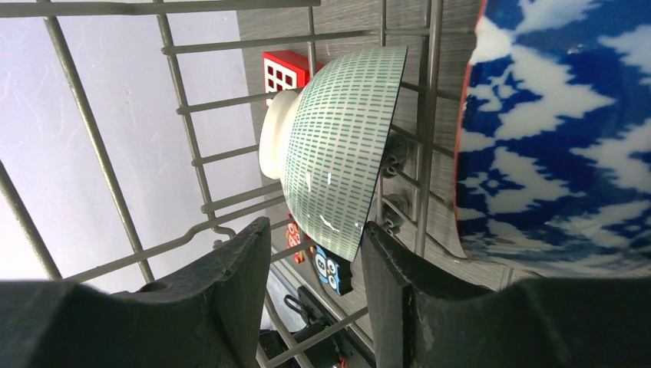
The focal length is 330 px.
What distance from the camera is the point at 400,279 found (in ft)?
0.265

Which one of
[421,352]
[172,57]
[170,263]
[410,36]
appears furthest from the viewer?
[170,263]

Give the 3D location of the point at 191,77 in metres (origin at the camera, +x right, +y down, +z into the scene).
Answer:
(-0.222, -0.191, 0.566)

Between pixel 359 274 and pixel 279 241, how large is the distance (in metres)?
0.248

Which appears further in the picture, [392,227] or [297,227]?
[297,227]

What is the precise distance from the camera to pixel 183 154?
59.7 cm

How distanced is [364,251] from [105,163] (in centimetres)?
12.5

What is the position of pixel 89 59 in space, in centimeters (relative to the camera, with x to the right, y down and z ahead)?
(-34.3, -19.1, 48.5)

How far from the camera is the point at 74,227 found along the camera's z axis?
1.774ft

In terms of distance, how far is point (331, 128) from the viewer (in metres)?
0.138

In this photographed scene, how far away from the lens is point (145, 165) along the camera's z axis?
570 mm

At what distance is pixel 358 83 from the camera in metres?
0.135

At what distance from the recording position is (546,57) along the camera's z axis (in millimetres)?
54

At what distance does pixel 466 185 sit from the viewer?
0.226 ft

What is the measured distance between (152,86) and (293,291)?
425mm

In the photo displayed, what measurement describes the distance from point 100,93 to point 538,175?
60.0 centimetres

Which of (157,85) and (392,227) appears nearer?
(392,227)
